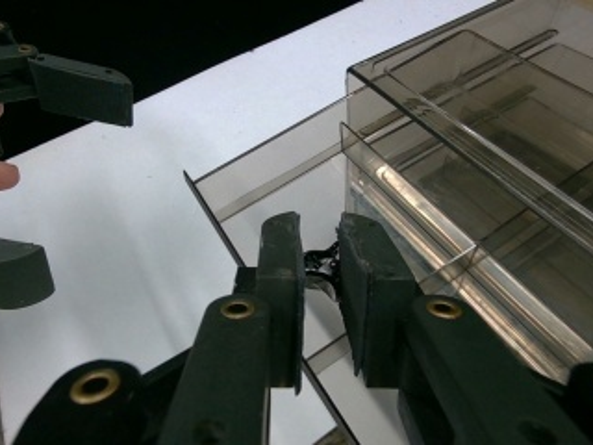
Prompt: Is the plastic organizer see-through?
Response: Yes, the plastic organizer is see-through.

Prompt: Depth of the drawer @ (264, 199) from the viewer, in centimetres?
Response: ~16.8 centimetres

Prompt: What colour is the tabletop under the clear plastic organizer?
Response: White

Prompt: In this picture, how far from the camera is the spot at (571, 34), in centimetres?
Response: ~20.5 centimetres

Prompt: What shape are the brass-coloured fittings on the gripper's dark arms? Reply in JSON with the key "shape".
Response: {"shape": "round"}

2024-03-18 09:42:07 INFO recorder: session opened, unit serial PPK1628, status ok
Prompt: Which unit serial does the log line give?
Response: PPK1628

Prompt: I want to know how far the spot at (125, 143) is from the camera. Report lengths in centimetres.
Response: ~30.3 centimetres

